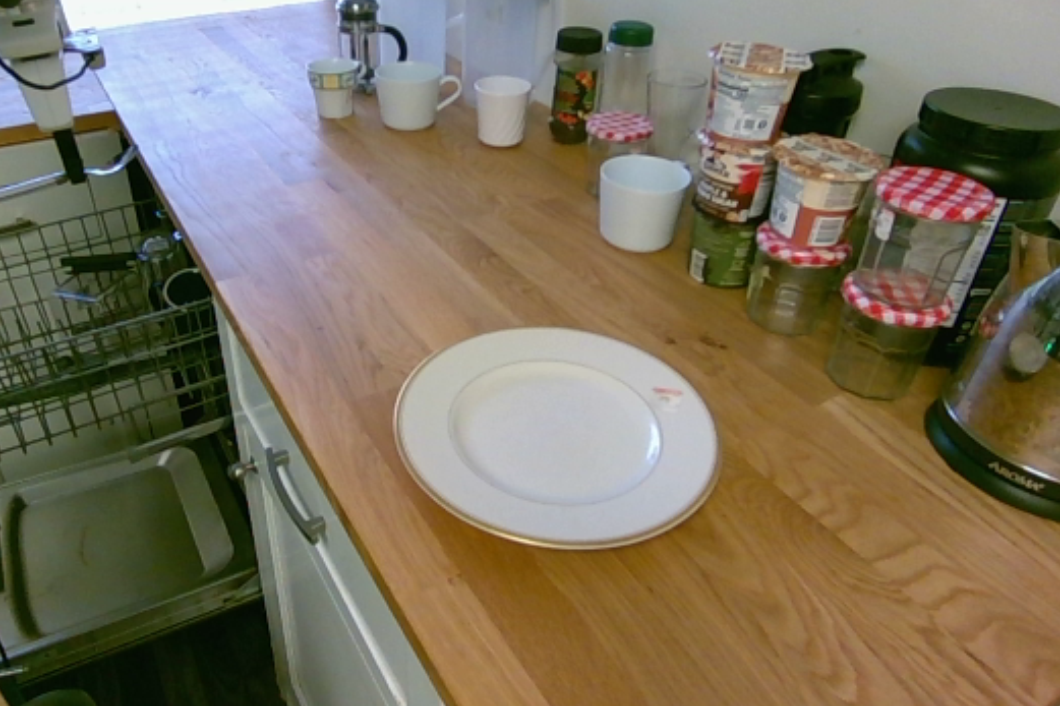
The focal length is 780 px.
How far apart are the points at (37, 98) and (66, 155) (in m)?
0.130
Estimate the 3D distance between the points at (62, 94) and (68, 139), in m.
0.113
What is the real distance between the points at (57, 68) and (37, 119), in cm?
5.9
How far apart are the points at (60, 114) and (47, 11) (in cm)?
11.4
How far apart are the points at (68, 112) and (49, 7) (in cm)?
11.8
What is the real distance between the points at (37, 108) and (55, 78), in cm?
3.9
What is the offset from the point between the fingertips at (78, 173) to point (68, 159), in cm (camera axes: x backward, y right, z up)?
2.6, -0.1, 1.4
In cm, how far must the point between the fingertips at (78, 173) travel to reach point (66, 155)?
3.5
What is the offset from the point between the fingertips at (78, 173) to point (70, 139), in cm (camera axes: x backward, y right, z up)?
4.1, 0.9, 3.6
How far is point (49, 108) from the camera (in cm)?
84.3
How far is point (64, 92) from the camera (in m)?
0.842
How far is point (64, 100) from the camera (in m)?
0.845
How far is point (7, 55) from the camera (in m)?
0.814
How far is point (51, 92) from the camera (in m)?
0.837
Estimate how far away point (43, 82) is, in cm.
83.1
